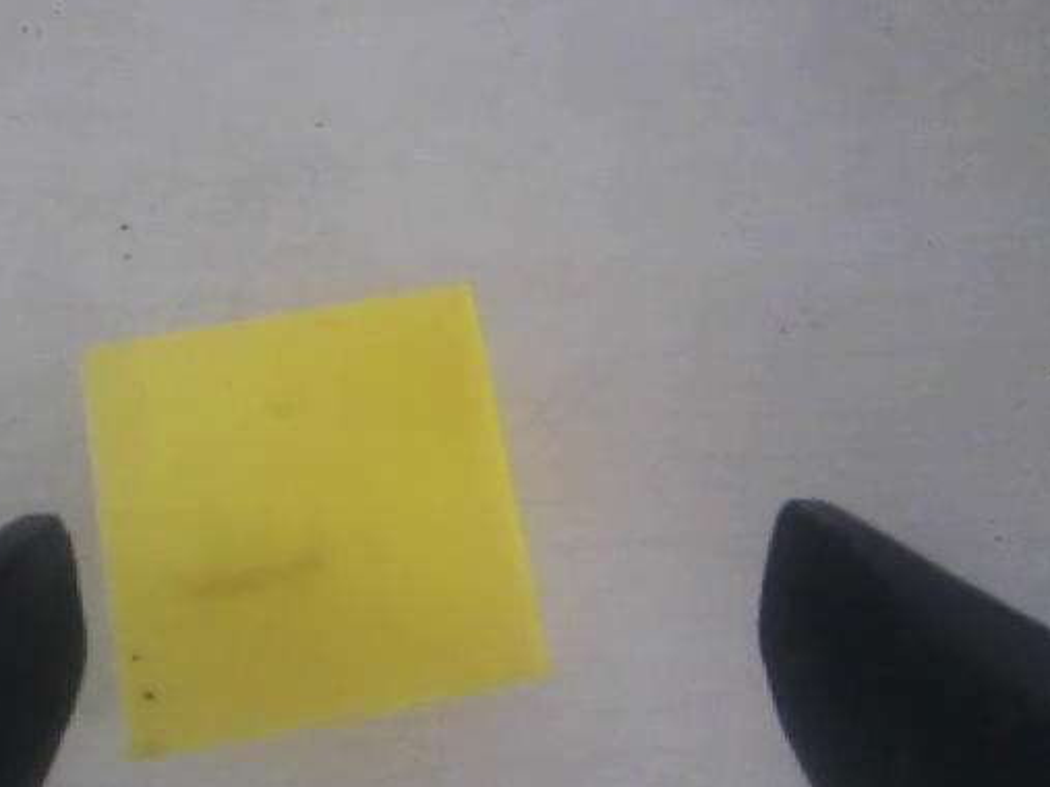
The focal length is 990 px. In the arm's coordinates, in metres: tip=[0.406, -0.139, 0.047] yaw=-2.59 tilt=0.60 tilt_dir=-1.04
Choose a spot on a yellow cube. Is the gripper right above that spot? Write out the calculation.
Yellow cube: pixel (309, 516)
Where the gripper would land: (404, 621)
Offset right in the picture ≈ -0.014 m
Offset up in the picture ≈ 0.015 m
Picture right, in the arm's axes = (cos(yaw), sin(yaw)) = (cos(-2.59), sin(-2.59)) = (-0.852, -0.524)
Picture up, in the arm's axes = (-sin(yaw), cos(yaw)) = (0.524, -0.852)
Move = offset right · picture right + offset up · picture up = -0.014 · (-0.852, -0.524) + 0.015 · (0.524, -0.852) = (0.020, -0.005) m
New position = tip + move = (0.406, -0.139) + (0.020, -0.005) = (0.426, -0.144) m
Length of the move = √(0.020² + (-0.005)²) = 0.021 m
Lined up (within 0.02 m)? 0.021 ≥ 0.02, so no
